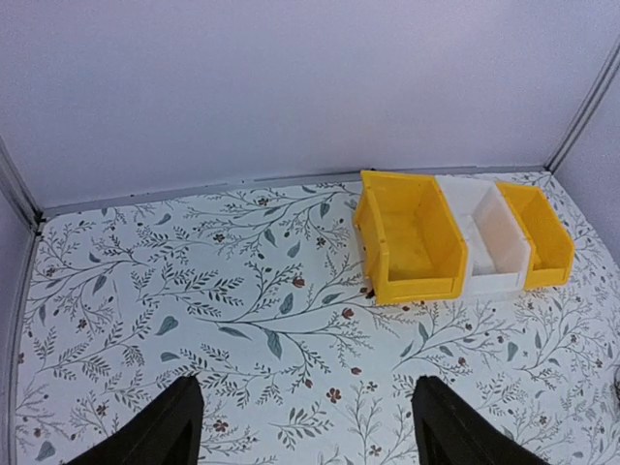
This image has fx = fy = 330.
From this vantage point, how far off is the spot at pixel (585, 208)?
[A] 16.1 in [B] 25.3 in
B
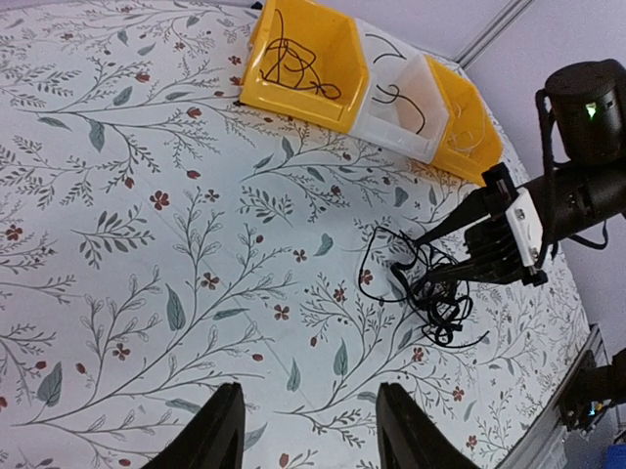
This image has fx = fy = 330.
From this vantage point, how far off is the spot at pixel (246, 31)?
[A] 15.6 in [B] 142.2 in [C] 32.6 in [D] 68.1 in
A
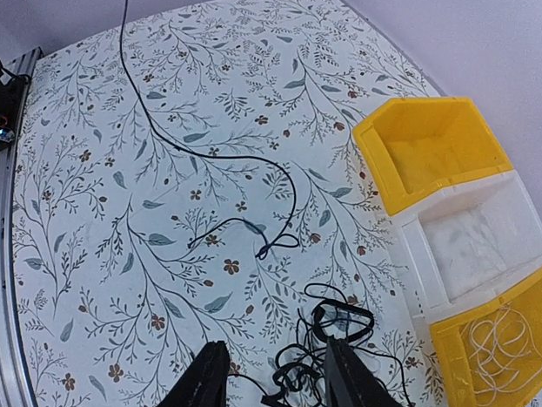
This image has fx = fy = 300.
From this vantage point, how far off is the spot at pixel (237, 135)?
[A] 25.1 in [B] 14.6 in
B
